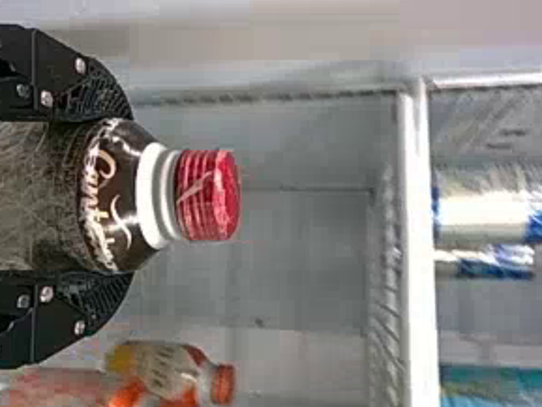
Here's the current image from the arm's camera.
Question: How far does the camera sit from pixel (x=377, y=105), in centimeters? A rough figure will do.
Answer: About 29 cm

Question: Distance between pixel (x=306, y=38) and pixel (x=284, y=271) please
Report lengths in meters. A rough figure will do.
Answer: About 0.39 m

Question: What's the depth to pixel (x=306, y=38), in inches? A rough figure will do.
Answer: About 9 in

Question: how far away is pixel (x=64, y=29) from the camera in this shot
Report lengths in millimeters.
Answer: About 223 mm

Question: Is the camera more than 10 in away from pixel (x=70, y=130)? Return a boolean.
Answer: False

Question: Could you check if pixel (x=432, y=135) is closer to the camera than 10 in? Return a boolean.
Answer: False

